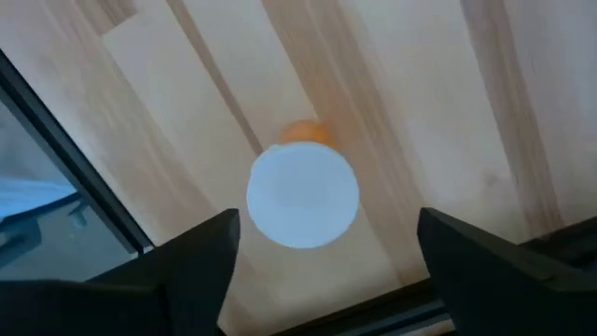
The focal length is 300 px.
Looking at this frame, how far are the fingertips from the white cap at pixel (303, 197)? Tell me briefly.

The white cap at pixel (303, 197) lies roughly 1.5 centimetres from the fingertips.

